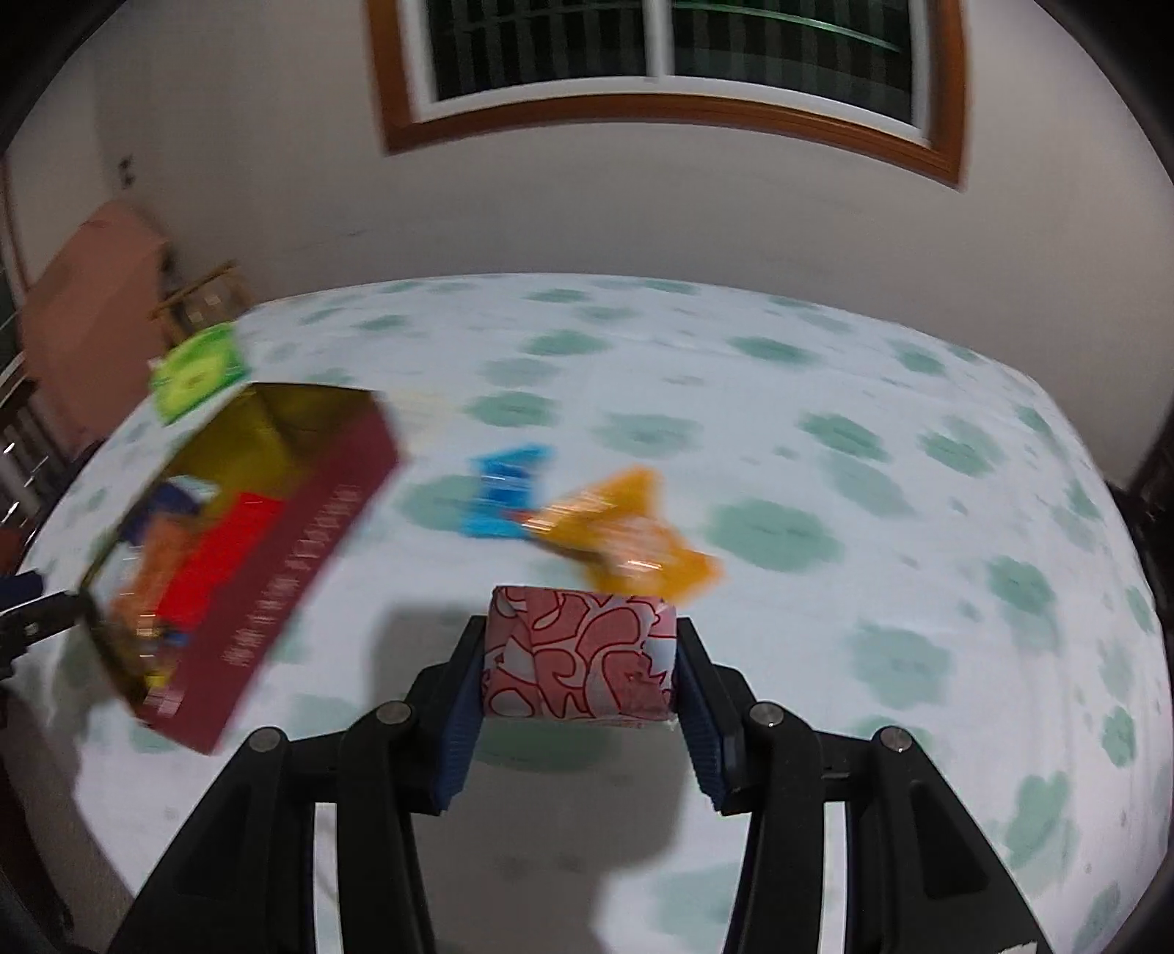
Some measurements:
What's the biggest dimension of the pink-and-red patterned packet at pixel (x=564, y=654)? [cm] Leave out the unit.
4.4
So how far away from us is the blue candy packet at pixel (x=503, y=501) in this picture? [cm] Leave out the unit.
22.4
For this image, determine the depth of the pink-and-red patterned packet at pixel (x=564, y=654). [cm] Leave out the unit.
10.0
